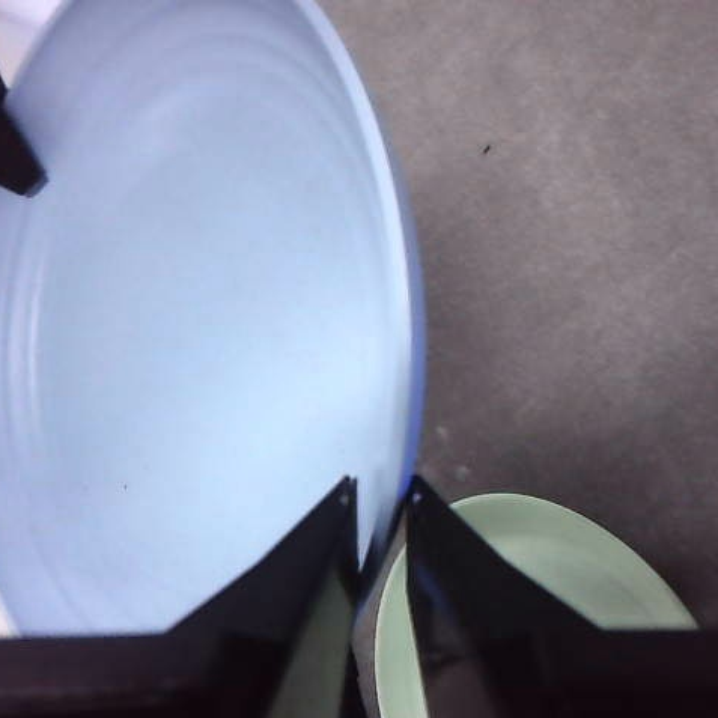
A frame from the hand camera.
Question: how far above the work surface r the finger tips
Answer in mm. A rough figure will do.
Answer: Approximately 204 mm.

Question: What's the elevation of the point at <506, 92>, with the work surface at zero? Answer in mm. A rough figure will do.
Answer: Approximately 0 mm.

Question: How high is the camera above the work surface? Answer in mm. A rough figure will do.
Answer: Approximately 289 mm.

